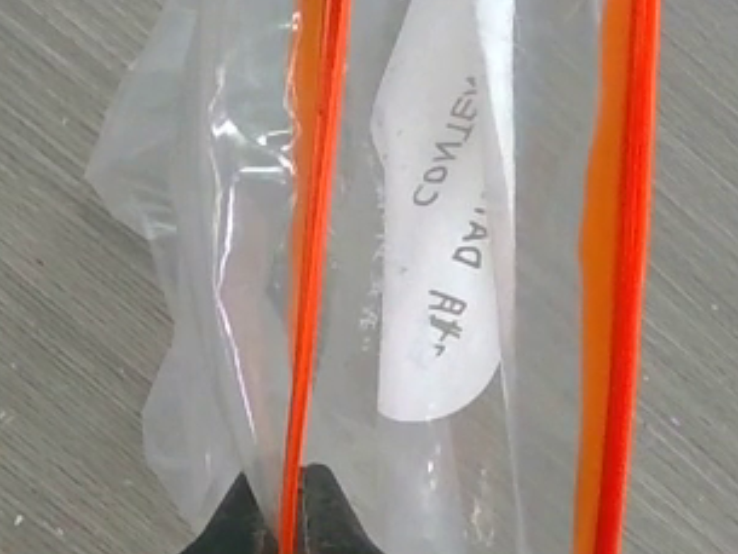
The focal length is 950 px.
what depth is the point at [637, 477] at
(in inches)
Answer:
15.1 inches
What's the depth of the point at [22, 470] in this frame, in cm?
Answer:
29.0 centimetres
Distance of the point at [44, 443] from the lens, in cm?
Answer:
29.6 centimetres
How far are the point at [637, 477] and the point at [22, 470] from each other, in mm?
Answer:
238 millimetres
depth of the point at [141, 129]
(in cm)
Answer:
35.0 centimetres
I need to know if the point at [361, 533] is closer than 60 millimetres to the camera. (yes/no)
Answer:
no
